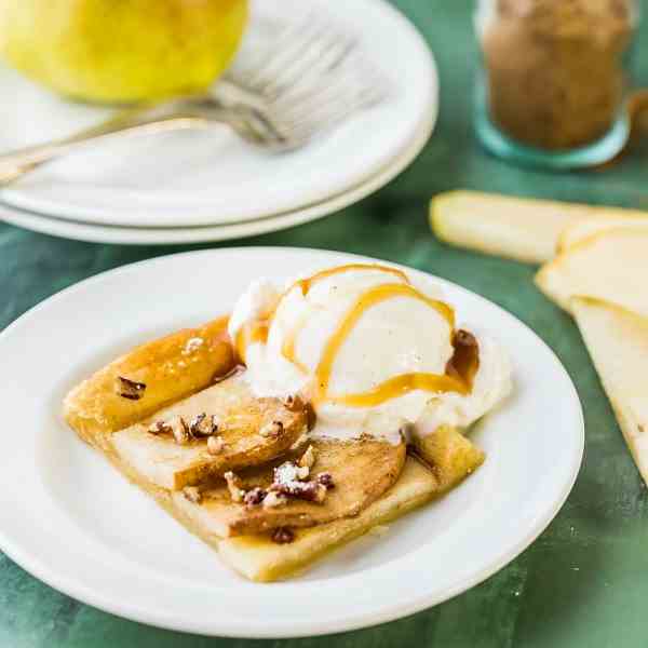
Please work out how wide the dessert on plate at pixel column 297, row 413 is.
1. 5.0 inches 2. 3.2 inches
2
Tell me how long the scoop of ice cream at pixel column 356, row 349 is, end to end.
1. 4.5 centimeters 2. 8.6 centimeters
2
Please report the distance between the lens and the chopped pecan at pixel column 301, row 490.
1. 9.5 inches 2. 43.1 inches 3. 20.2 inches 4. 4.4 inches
3
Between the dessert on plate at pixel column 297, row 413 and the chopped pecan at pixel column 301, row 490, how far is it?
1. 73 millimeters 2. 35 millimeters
2
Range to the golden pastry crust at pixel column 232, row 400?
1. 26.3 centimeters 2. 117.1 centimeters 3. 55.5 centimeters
3
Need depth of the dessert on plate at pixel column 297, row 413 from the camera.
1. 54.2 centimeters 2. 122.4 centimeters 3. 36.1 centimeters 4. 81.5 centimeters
1
